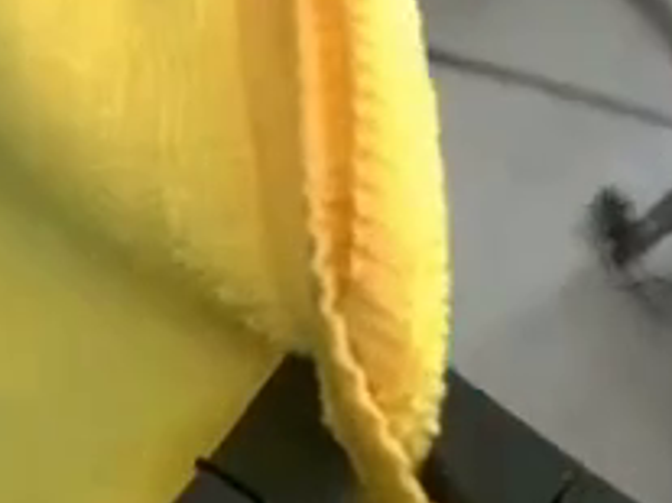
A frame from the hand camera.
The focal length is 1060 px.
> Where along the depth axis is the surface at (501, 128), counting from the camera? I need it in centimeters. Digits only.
261.9
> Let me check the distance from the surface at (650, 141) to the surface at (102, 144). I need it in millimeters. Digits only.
3183
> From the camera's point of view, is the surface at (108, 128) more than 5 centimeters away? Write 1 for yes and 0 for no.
1
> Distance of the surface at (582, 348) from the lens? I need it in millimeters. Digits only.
2154
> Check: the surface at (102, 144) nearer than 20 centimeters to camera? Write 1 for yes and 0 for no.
1
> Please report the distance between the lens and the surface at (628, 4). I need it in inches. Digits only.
154.1
